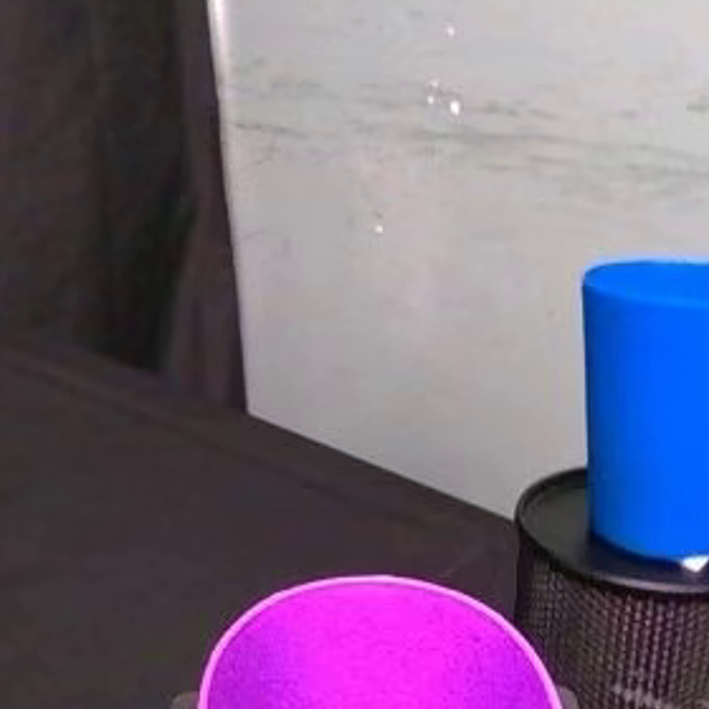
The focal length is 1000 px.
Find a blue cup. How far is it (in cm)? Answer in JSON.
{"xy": [687, 343], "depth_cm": 27.3}
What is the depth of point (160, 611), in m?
0.46
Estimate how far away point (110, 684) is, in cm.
40.7
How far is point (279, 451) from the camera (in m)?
0.63
